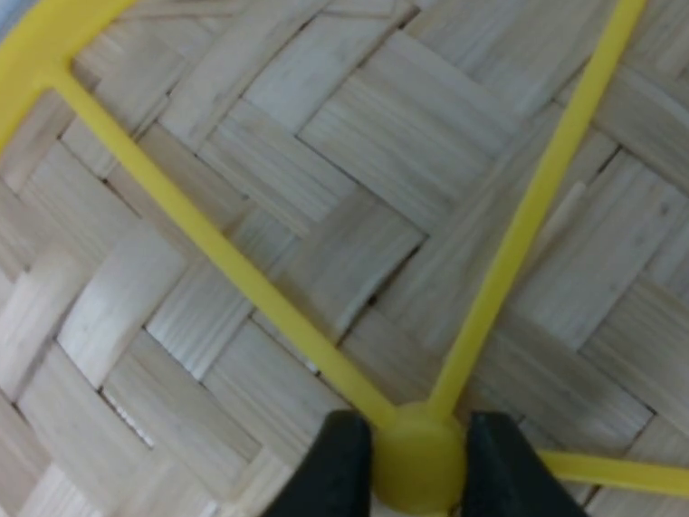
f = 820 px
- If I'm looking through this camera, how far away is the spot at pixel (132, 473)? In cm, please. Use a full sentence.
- The spot at pixel (132, 473) is at a depth of 13.2 centimeters.
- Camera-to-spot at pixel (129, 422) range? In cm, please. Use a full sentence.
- The spot at pixel (129, 422) lies at roughly 13.4 centimeters from the camera.
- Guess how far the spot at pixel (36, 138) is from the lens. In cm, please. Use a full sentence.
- The z-distance from the camera to the spot at pixel (36, 138) is 15.1 centimeters.
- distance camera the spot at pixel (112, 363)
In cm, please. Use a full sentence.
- From the viewpoint of this photo, the spot at pixel (112, 363) is 13.7 centimeters away.
